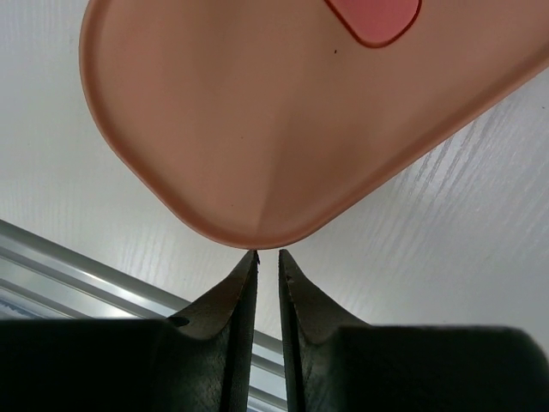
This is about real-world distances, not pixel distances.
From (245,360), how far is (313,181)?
0.192 ft

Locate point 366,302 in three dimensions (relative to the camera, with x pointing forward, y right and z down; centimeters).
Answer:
(18.7, 5.2, 5.2)

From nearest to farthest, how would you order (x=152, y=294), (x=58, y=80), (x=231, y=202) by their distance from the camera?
(x=231, y=202) < (x=58, y=80) < (x=152, y=294)

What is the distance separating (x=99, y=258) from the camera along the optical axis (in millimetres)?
219

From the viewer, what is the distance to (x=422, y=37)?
9.2 cm

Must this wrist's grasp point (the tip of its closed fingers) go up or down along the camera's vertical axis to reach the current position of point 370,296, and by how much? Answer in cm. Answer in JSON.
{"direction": "down", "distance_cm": 2.8}

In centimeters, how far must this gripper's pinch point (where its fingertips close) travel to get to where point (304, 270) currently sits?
4.6

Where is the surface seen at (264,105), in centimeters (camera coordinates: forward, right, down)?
(10.5, -0.3, -3.2)

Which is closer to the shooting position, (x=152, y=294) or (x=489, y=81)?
(x=489, y=81)

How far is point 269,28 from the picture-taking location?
0.318 ft

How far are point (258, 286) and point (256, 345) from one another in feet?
0.154

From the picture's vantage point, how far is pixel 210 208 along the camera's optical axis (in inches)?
4.91

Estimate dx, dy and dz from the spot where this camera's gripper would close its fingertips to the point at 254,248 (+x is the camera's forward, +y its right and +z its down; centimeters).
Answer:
(-1.9, -0.4, -0.5)

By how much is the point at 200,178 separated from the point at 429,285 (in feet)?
0.429

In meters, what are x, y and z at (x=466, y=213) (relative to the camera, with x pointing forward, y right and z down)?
(0.156, 0.090, 0.002)

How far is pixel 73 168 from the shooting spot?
195mm

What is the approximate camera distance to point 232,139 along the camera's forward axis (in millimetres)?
112

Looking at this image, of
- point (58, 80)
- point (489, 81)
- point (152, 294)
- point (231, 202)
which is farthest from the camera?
point (152, 294)

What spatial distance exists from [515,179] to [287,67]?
115 millimetres

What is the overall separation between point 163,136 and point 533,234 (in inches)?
6.55

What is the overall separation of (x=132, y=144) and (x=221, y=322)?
0.076m

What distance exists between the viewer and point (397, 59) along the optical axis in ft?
0.311

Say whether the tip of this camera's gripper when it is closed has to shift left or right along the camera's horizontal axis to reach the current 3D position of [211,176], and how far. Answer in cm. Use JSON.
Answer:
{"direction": "left", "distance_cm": 1.9}

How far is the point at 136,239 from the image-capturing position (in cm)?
20.6

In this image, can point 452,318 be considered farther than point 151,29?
Yes

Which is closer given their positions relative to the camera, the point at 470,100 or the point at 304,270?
the point at 470,100

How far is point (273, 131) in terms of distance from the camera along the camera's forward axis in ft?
0.354
